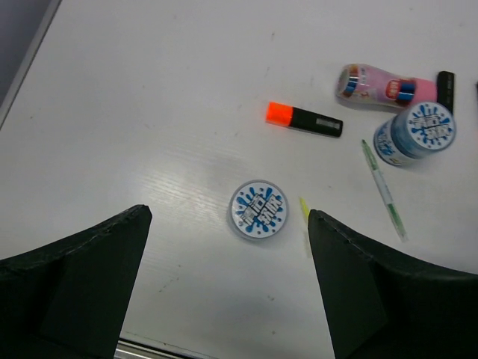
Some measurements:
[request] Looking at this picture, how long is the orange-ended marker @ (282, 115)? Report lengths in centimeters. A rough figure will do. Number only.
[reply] 10
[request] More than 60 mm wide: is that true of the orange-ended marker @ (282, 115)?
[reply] Nope
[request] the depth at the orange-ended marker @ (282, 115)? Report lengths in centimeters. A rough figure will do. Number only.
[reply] 38
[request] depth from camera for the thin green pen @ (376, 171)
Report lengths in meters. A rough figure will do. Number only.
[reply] 0.39
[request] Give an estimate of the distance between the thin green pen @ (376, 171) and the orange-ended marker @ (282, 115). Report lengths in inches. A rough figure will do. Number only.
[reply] 6
